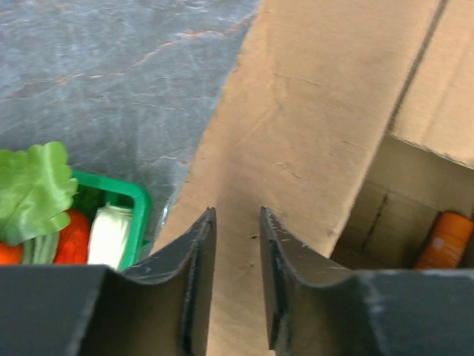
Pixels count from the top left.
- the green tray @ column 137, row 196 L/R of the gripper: left
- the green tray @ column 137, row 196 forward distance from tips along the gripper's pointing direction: 8.1 centimeters
